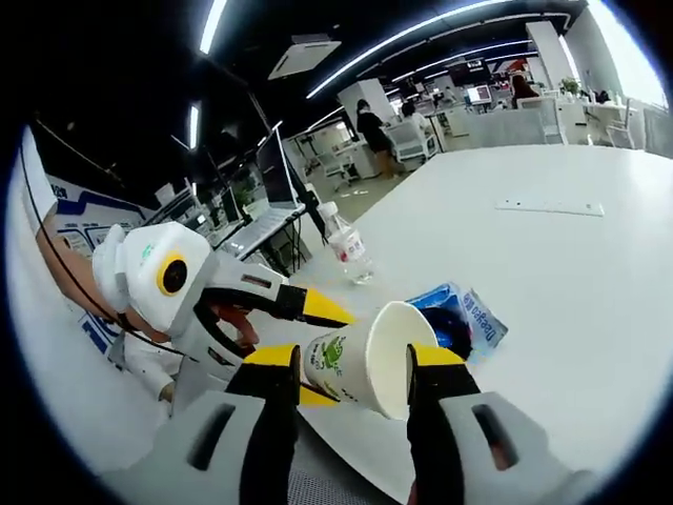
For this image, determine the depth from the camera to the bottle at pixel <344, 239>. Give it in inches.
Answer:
15.7 inches.
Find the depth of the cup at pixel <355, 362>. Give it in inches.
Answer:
3.9 inches.
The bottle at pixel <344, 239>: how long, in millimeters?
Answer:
175 millimeters.
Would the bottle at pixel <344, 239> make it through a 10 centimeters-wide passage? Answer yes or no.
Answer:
Yes.
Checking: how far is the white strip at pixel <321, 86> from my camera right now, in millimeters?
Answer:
4188 millimeters.
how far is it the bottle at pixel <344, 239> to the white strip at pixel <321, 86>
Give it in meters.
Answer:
5.329 meters.
